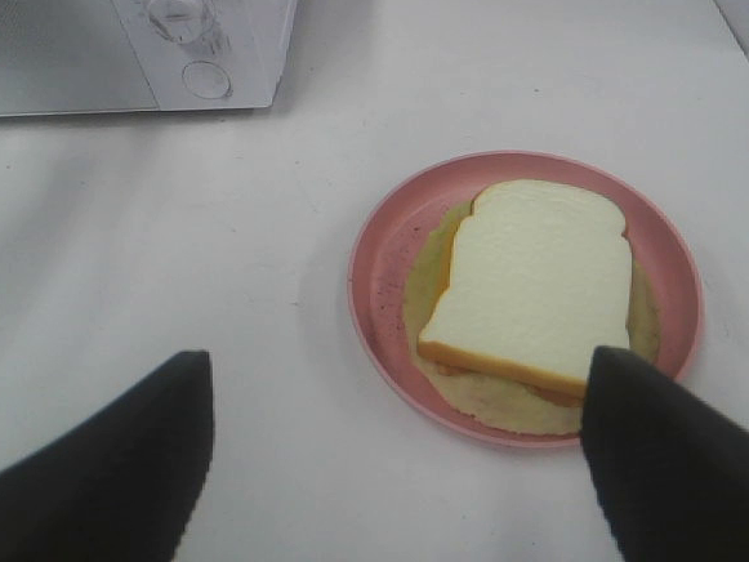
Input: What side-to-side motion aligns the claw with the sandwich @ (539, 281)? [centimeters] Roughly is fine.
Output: right: 8 centimetres
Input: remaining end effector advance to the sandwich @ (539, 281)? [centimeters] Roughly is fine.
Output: 22 centimetres
